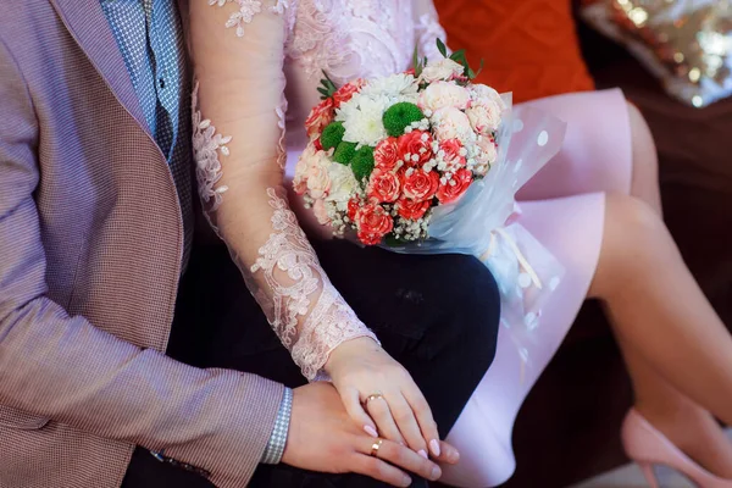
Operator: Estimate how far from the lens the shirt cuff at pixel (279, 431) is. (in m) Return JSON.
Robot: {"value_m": 1.274}
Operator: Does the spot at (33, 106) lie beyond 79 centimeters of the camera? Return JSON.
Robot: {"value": true}
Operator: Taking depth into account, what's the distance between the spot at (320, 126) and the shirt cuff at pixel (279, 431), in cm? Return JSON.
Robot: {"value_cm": 36.3}
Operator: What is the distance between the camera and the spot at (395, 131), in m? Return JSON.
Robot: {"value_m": 1.312}
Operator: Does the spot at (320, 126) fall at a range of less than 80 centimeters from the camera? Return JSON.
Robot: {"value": false}
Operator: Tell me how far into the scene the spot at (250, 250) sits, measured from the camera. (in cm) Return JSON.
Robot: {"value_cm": 141.3}
